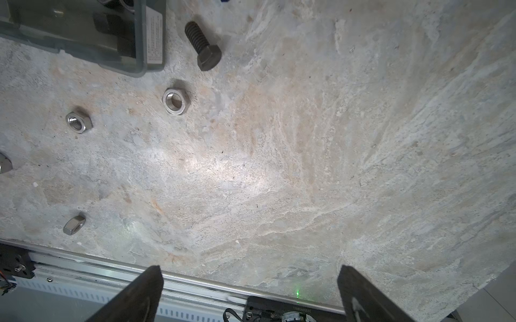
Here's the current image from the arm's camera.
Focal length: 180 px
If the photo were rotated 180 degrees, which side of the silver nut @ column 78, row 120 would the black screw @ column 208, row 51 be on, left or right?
left
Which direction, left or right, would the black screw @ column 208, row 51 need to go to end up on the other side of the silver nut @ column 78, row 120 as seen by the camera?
left
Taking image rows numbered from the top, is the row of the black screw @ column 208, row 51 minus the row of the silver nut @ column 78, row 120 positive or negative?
negative
